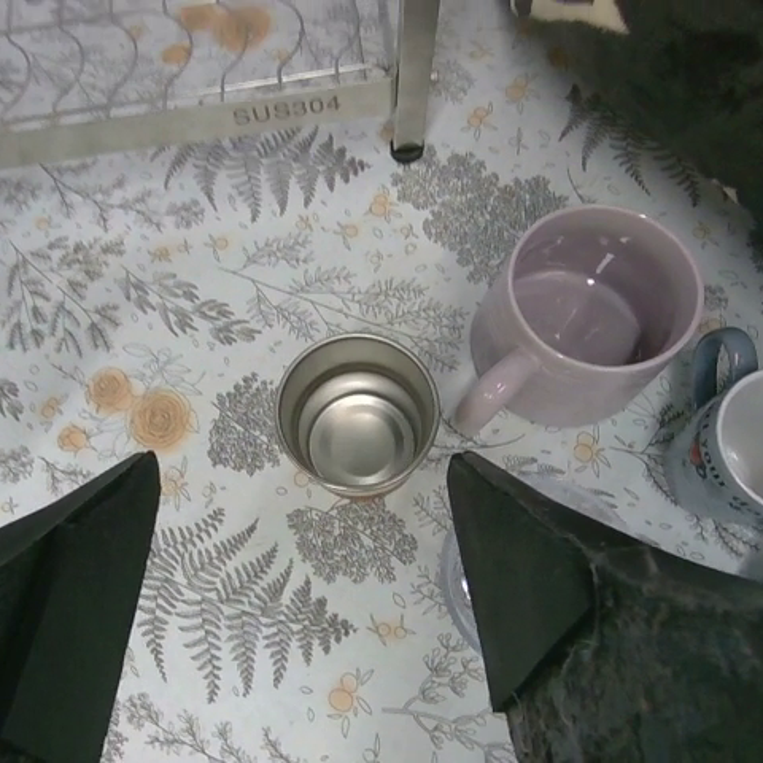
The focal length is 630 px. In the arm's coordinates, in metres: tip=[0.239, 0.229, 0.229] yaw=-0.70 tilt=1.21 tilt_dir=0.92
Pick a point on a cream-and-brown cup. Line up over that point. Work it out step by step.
Cream-and-brown cup: pixel (356, 415)
Going straight down, the gripper lands at: (358, 545)
Gap right in the image ≈ 0.003 m
Gap up in the image ≈ 0.071 m
Image right, in the arm's axes = (cos(yaw), sin(yaw)) = (cos(-0.70), sin(-0.70)) = (0.765, -0.644)
Image up, in the arm's axes = (-sin(yaw), cos(yaw)) = (0.644, 0.765)
Move = gap right × image right + gap up × image up = 0.003 × (0.765, -0.644) + 0.071 × (0.644, 0.765) = (0.048, 0.052) m
Target = tip + move = (0.239, 0.229) + (0.048, 0.052) = (0.287, 0.281) m
Distance to move = √(0.048² + 0.052²) = 0.071 m
Already lined up (within 0.02 m)? 0.071 ≥ 0.02, so no
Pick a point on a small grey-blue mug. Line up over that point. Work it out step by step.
Small grey-blue mug: pixel (746, 453)
Going straight down, the gripper lands at: (358, 545)
Gap right in the image ≈ 0.213 m
Gap up in the image ≈ 0.046 m
Image right, in the arm's axes = (cos(yaw), sin(yaw)) = (cos(-0.70), sin(-0.70)) = (0.765, -0.644)
Image up, in the arm's axes = (-sin(yaw), cos(yaw)) = (0.644, 0.765)
Move = gap right × image right + gap up × image up = 0.213 × (0.765, -0.644) + 0.046 × (0.644, 0.765) = (0.193, -0.102) m
Target = tip + move = (0.239, 0.229) + (0.193, -0.102) = (0.432, 0.127) m
Distance to move = √(0.193² + (-0.102)²) = 0.218 m
Already lined up (within 0.02 m)? 0.218 ≥ 0.02, so no
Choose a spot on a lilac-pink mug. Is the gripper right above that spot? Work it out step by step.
Lilac-pink mug: pixel (598, 309)
Going straight down, the gripper lands at: (358, 545)
Gap right in the image ≈ 0.148 m
Gap up in the image ≈ 0.135 m
Image right, in the arm's axes = (cos(yaw), sin(yaw)) = (cos(-0.70), sin(-0.70)) = (0.765, -0.644)
Image up, in the arm's axes = (-sin(yaw), cos(yaw)) = (0.644, 0.765)
Move = gap right × image right + gap up × image up = 0.148 × (0.765, -0.644) + 0.135 × (0.644, 0.765) = (0.200, 0.008) m
Target = tip + move = (0.239, 0.229) + (0.200, 0.008) = (0.439, 0.237) m
Distance to move = √(0.200² + 0.008²) = 0.200 m
Lined up (within 0.02 m)? 0.200 ≥ 0.02, so no
